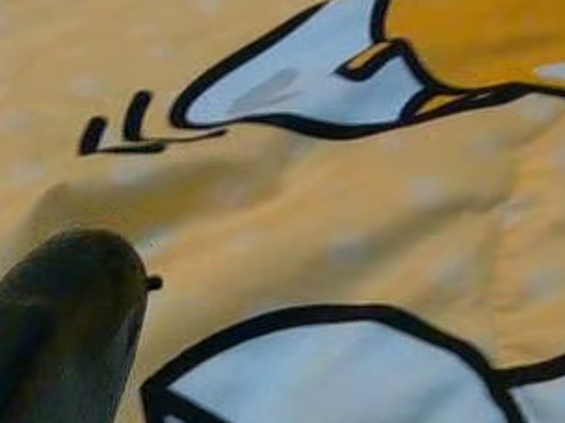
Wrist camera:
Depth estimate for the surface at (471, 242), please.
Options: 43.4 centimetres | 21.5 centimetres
21.5 centimetres
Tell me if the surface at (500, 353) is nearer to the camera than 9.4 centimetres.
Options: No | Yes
No
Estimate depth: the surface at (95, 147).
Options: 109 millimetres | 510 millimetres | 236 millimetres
236 millimetres
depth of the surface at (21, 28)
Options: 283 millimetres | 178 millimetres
283 millimetres
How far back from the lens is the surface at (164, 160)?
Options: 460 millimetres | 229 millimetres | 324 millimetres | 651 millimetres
229 millimetres
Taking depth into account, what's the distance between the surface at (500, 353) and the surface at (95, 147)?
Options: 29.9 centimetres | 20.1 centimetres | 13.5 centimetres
13.5 centimetres
